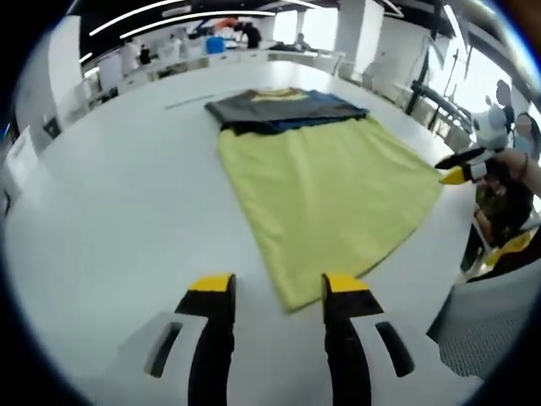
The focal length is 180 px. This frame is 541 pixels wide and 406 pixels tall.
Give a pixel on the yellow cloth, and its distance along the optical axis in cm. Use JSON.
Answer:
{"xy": [330, 190], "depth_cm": 18.2}

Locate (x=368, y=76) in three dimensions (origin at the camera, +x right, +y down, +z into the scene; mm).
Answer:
(1663, -2239, 2377)

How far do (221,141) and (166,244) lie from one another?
0.487 feet

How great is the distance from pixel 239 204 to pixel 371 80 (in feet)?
11.638

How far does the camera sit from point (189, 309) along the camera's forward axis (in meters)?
0.065

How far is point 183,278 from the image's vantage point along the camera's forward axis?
114 millimetres

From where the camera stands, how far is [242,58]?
1710 mm

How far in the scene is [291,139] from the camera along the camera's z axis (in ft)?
0.781

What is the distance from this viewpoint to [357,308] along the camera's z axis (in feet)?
0.235

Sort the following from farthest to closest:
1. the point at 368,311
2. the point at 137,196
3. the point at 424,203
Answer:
the point at 424,203, the point at 137,196, the point at 368,311

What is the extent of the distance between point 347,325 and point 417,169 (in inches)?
11.44

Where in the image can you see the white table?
(110,194)

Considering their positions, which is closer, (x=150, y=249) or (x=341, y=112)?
(x=150, y=249)

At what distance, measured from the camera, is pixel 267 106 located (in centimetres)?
31.1

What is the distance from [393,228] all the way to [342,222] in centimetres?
6.1

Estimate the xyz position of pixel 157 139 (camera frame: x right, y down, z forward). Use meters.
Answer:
(-0.195, -0.099, 0.233)

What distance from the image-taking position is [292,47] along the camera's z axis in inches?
75.49

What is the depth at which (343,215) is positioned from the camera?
6.41 inches

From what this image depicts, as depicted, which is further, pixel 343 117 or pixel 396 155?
pixel 343 117
